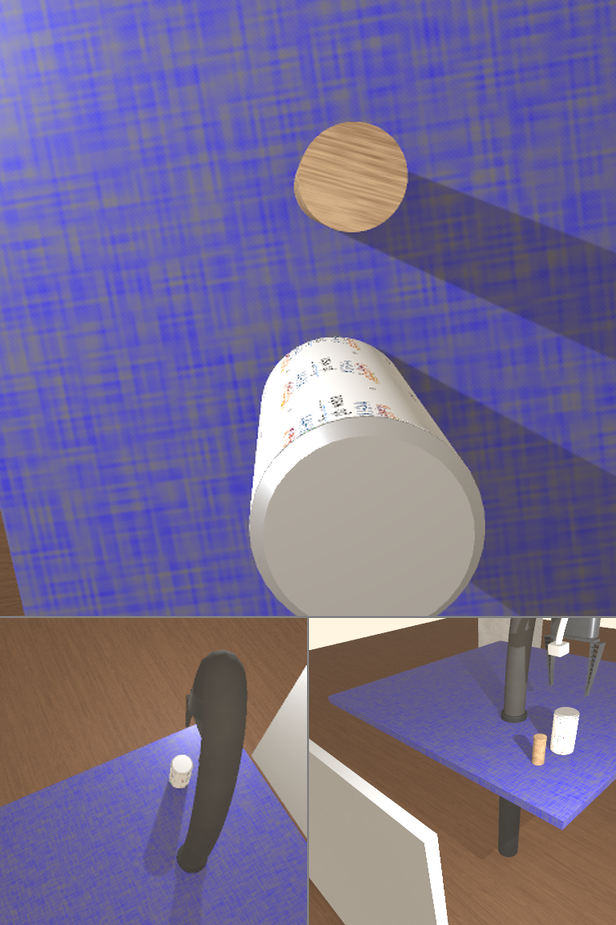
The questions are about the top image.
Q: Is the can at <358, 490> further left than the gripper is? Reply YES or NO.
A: NO
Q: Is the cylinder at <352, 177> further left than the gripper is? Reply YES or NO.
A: NO
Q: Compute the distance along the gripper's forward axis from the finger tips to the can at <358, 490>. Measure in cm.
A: The can at <358, 490> is 7.3 centimetres ahead.
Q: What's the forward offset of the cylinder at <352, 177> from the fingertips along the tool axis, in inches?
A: Close to 4.5 inches.
